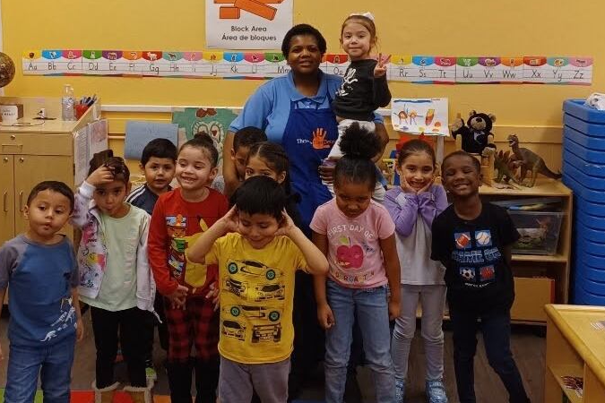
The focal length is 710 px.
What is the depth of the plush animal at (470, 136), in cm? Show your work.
Edges: (473, 110), (473, 154)
Physical size ≈ 22.5 cm
Size in pixels = 154 − 110 = 44 px
Depth = focal length × physical size ÷ size in pixels = 710 × 22.5 ÷ 44 = 363.1 cm
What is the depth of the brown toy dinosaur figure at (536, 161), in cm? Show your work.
Edges: (509, 135), (560, 179)
Physical size ≈ 33.7 cm
Size in pixels = √((560 − 509)² + (179 − 135)²) = 67 px
Depth = focal length × physical size ÷ size in pixels = 710 × 33.7 ÷ 67 = 357.1 cm
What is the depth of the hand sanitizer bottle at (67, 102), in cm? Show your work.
Edges: (68, 84), (68, 121)
Physical size ≈ 20.0 cm
Size in pixels = 121 − 84 = 37 px
Depth = focal length × physical size ÷ size in pixels = 710 × 20.0 ÷ 37 = 383.8 cm
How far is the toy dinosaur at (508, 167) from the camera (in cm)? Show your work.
Edges: (506, 151), (506, 183)
Physical size ≈ 16.6 cm
Size in pixels = 183 − 151 = 32 px
Depth = focal length × physical size ÷ size in pixels = 710 × 16.6 ÷ 32 = 368.3 cm
